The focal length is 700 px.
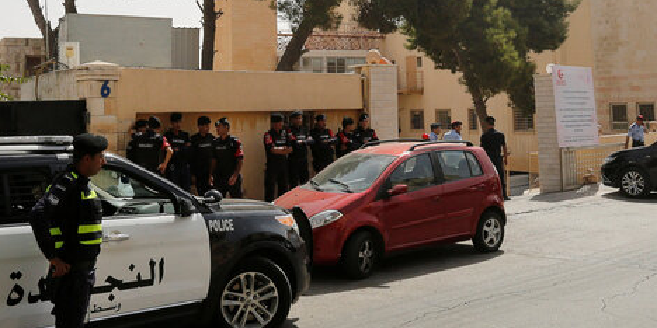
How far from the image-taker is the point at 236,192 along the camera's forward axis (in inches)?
459

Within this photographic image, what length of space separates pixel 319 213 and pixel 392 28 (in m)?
15.7

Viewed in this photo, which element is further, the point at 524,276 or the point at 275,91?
the point at 275,91

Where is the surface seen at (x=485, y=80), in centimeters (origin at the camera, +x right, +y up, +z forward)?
(551, 298, 2572)

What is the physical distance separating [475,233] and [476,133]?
27899 mm

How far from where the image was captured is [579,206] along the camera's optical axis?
49.2 feet

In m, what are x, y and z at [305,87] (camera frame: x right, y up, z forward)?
(-0.48, 1.56, 14.33)

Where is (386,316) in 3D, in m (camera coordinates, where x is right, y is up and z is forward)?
(0.52, -1.41, 6.66)

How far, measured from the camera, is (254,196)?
44.0ft

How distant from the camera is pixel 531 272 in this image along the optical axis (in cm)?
859

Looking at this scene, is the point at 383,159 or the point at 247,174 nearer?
the point at 383,159

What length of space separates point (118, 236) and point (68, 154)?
0.70m

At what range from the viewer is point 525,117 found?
35010 millimetres

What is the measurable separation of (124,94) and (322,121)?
3793 mm

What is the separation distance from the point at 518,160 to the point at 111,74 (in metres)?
27.5

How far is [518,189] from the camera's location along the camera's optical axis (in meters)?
23.8

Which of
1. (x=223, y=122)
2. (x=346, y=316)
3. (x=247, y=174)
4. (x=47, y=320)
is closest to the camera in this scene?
(x=47, y=320)

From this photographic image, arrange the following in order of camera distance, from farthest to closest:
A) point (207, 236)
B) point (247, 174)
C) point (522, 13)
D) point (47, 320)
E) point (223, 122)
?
point (522, 13) > point (247, 174) > point (223, 122) > point (207, 236) > point (47, 320)

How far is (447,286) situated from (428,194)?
1548 millimetres

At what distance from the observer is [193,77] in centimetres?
1237

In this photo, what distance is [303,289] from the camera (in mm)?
6053

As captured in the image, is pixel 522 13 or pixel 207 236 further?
pixel 522 13

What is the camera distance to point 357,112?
51.1ft
